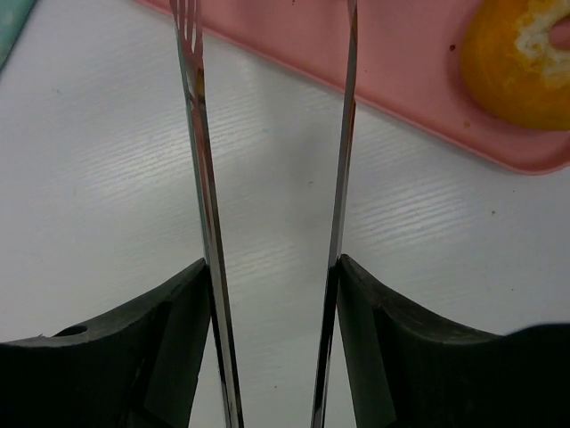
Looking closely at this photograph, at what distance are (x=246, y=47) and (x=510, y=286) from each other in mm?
230

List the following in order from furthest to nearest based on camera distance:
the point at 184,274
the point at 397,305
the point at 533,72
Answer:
the point at 533,72 → the point at 184,274 → the point at 397,305

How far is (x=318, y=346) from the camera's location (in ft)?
0.845

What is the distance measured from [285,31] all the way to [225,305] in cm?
18.6

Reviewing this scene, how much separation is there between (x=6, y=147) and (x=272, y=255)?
0.653ft

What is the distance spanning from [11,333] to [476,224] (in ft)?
1.182

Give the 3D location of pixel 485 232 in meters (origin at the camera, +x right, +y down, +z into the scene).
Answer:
(0.129, 0.010, 0.226)

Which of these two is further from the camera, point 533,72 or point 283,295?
point 283,295

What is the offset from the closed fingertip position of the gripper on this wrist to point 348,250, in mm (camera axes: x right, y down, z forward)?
(47, 3, 88)

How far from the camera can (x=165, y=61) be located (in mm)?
218

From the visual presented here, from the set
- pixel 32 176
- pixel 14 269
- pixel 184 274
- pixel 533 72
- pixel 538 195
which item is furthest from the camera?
pixel 14 269

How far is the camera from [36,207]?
9.88 inches

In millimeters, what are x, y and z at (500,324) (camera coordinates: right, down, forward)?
(148, 74, 240)

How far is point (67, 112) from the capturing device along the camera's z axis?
0.761ft

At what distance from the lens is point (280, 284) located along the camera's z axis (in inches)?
9.77

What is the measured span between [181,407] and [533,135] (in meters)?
0.231

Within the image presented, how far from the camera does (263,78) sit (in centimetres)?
21.6

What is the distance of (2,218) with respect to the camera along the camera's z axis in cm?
25.6

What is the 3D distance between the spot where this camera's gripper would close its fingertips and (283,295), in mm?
107

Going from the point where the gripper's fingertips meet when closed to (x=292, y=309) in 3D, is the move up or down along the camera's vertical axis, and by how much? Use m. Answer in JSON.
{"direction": "down", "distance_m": 0.047}

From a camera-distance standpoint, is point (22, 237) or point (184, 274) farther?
point (22, 237)

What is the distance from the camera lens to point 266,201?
23.4 cm

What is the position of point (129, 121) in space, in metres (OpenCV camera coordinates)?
(-0.103, -0.062, 0.230)

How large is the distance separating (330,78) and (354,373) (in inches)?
6.53

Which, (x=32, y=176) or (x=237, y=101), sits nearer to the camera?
(x=237, y=101)

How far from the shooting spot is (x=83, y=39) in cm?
22.0

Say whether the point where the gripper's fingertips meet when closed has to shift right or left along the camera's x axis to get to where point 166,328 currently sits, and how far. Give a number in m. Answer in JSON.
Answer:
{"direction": "left", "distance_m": 0.026}
